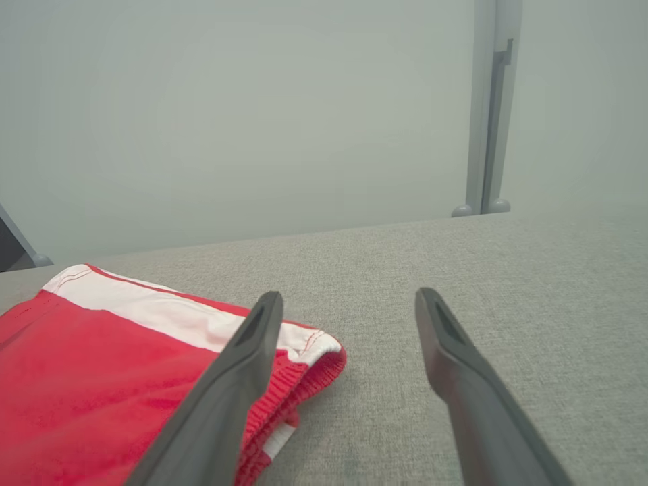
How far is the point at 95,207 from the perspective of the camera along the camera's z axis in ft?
2.312

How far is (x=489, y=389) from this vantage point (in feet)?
0.214

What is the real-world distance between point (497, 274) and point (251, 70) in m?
0.495

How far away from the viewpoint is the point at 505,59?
512 millimetres

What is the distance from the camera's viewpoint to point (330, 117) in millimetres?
577

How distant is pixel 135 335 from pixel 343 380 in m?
0.140

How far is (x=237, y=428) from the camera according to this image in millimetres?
70

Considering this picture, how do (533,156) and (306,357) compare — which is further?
(533,156)

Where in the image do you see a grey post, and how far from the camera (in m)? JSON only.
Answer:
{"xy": [487, 108], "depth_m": 0.548}

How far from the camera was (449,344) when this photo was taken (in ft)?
0.257

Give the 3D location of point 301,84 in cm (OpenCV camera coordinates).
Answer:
(-3.6, -25.4, 55.8)

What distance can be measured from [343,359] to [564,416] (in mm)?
111

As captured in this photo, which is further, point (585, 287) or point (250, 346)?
point (585, 287)

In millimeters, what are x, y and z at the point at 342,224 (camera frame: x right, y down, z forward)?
(37, -36, 670)

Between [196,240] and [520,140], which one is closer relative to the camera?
[520,140]

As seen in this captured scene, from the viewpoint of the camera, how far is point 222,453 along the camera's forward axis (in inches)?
2.45

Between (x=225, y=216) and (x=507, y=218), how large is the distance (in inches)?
20.63

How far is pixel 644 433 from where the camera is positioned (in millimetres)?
131
